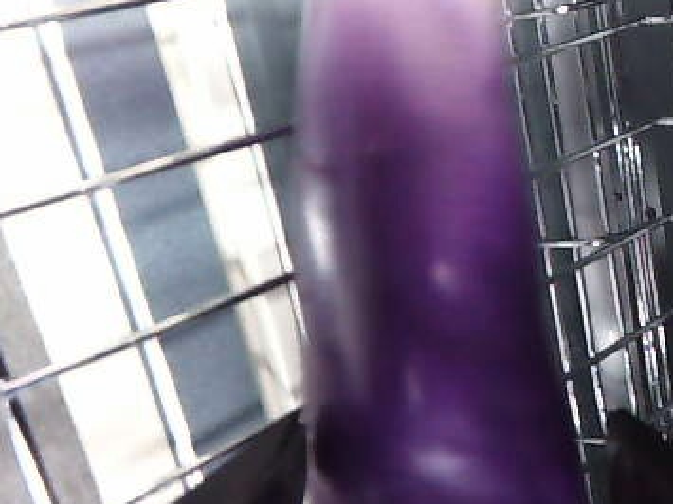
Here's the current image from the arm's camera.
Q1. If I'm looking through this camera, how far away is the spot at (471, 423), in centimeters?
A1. approximately 11.3 cm

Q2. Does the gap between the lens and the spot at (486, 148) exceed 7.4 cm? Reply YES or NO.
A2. YES

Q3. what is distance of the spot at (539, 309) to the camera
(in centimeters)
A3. approximately 12.6 cm

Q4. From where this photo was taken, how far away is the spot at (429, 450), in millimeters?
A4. approximately 113 mm

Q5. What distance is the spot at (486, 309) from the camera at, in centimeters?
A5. approximately 11.7 cm

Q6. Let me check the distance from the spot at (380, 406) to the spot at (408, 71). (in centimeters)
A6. approximately 4.8 cm

